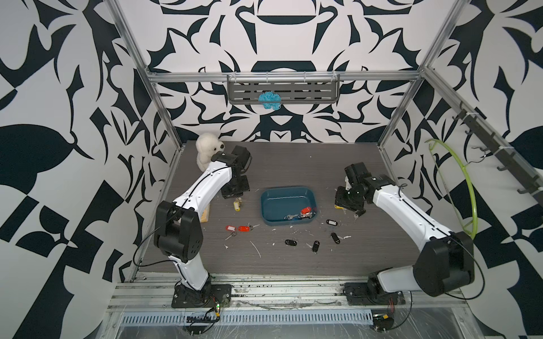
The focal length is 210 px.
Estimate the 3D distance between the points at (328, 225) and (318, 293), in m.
0.265
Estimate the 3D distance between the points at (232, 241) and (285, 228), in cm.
22.8
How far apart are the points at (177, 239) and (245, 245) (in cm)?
43.3
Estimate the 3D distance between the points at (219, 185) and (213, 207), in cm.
43.3
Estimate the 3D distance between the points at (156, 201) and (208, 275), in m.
0.552
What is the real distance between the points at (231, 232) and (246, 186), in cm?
24.6
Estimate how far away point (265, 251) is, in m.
0.855
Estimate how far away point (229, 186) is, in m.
0.727
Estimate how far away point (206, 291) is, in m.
0.662
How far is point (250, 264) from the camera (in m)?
0.829
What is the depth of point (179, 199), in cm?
49.3
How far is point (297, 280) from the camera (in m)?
0.801
